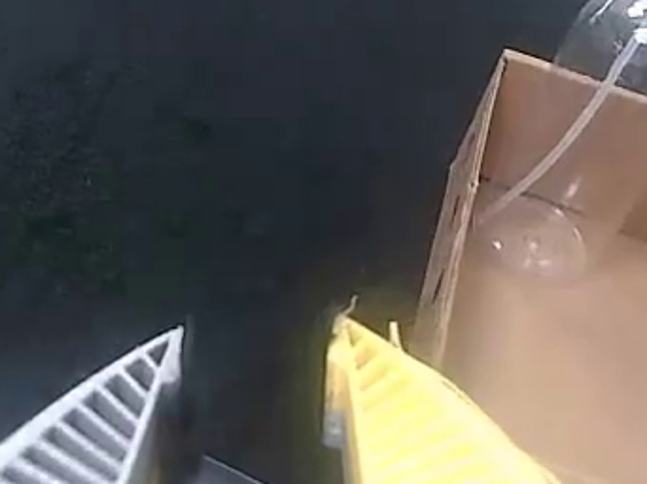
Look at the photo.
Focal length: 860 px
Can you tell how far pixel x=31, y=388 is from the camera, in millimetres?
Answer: I'd say 235 millimetres.
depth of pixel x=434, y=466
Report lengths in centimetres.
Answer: Roughly 10.5 centimetres.
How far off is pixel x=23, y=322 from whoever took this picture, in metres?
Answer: 0.248 metres or so.
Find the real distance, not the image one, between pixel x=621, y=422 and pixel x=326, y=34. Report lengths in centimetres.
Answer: That's roughly 20.4 centimetres.
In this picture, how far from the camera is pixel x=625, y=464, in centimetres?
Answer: Pixel x=625, y=464 sits about 25.1 centimetres away.
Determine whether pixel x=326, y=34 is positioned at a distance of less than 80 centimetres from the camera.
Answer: Yep
